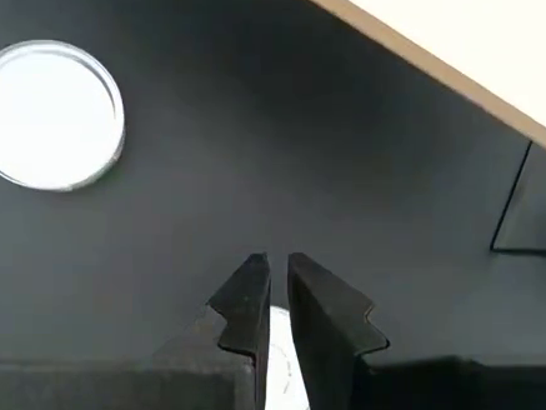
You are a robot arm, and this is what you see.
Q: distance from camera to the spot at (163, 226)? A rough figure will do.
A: 11 in
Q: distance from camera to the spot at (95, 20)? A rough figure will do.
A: 10 in
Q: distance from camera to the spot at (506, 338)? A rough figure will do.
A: 13 in
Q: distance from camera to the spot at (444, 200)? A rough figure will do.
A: 13 in
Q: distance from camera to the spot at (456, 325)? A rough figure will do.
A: 13 in
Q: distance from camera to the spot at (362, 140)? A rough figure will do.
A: 12 in
